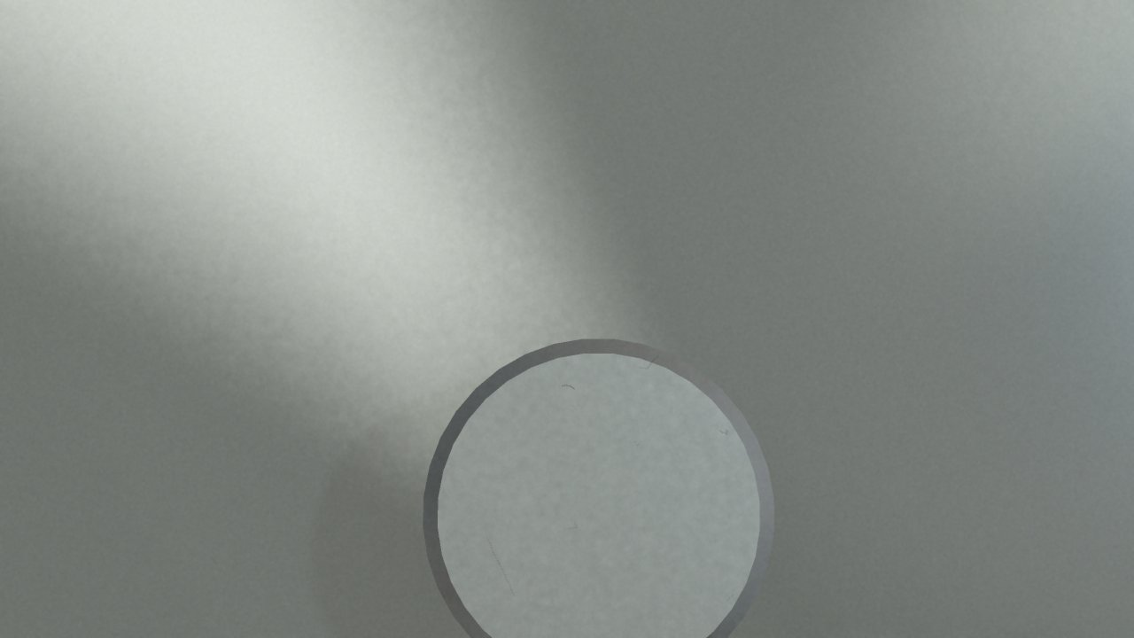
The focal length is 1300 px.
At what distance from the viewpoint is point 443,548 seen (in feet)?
1.012

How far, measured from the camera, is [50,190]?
357 mm

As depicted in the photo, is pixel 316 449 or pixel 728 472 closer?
pixel 728 472

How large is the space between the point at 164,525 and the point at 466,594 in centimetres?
9.2

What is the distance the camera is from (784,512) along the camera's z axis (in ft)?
1.125

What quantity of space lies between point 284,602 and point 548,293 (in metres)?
0.108

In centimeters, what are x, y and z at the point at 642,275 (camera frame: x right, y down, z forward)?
(2.1, -1.2, 35.2)

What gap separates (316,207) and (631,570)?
0.132 metres

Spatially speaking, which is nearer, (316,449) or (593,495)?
(593,495)

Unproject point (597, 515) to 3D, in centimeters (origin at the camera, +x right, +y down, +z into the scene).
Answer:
(0.7, 4.7, 30.9)

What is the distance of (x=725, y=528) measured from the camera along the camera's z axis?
30.8 cm

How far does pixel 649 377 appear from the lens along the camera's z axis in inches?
12.32

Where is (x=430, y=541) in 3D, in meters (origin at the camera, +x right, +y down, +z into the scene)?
(-0.033, 0.054, 0.311)

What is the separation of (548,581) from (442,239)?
0.329ft

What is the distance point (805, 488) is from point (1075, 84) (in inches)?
5.27

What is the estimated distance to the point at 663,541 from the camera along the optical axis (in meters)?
0.308

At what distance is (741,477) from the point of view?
1.015 ft

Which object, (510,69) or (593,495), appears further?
(510,69)

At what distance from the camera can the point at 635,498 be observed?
30.9cm

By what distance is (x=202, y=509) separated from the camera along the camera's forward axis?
0.346 m

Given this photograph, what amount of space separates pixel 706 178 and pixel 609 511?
100 millimetres
